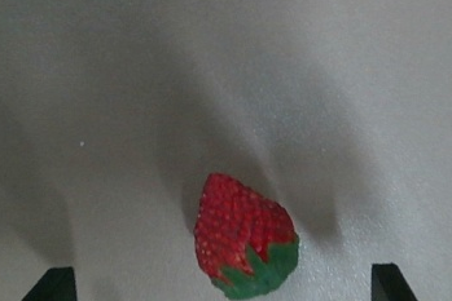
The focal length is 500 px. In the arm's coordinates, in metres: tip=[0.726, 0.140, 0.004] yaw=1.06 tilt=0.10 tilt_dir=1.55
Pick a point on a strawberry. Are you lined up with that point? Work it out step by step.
Strawberry: pixel (245, 233)
Going straight down, the gripper lands at: (225, 278)
Offset right in the picture: about 0.005 m
Offset up in the picture: about 0.021 m
Picture right, in the arm's axes = (cos(yaw), sin(yaw)) = (cos(1.06), sin(1.06)) = (0.489, 0.872)
Picture up, in the arm's axes = (-sin(yaw), cos(yaw)) = (-0.872, 0.489)
Move = offset right * picture right + offset up * picture up = 0.005 * (0.489, 0.872) + 0.021 * (-0.872, 0.489) = (-0.016, 0.015) m
Target = tip + move = (0.726, 0.140) + (-0.016, 0.015) = (0.710, 0.155) m
Length of the move = sqrt((-0.016)^2 + 0.015^2) = 0.022 m
Lined up (within 0.02 m)? 0.022 >= 0.02, so no
